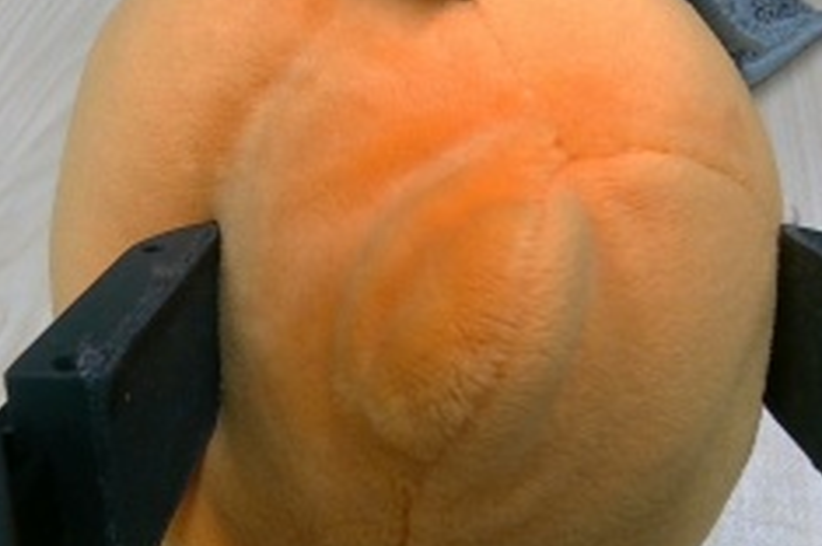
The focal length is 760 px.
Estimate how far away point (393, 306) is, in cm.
7.2
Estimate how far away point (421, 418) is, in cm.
7.1
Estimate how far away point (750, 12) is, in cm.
23.4
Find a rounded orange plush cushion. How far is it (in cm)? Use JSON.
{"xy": [473, 166], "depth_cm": 7.4}
